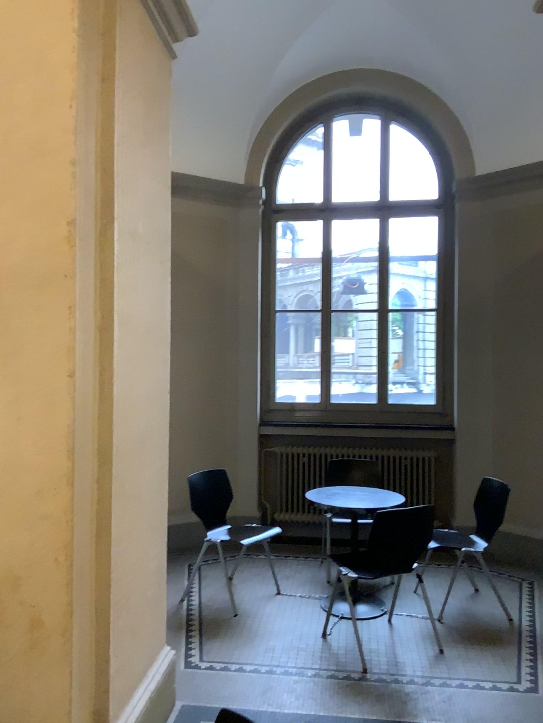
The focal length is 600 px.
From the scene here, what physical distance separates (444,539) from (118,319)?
2.69m

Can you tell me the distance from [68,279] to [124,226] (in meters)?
0.41

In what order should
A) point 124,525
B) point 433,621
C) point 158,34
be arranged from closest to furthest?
point 124,525 < point 158,34 < point 433,621

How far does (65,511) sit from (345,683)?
1.83 meters

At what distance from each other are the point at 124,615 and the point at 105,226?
4.76 feet

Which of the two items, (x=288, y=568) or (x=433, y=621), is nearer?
(x=433, y=621)

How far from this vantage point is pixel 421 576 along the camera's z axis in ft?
14.4

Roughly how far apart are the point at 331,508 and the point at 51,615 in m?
2.18

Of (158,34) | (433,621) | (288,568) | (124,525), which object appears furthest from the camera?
(288,568)

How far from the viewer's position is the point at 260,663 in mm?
3156

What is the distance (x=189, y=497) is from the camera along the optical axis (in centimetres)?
435

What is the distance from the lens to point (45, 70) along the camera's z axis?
1.93 m

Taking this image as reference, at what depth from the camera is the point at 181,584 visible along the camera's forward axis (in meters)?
4.07

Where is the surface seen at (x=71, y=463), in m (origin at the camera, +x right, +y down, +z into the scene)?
(-0.65, 0.33, 1.92)

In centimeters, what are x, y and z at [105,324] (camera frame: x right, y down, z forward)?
(-59, -12, 211)

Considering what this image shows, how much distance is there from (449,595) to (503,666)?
884mm

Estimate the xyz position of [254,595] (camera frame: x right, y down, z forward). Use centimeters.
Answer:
(-12, 160, 407)

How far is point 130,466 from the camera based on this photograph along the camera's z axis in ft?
7.60

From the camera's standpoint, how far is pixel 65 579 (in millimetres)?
1917

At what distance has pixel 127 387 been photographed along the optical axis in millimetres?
2281

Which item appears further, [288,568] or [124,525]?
[288,568]

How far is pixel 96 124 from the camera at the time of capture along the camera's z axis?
2.09 m
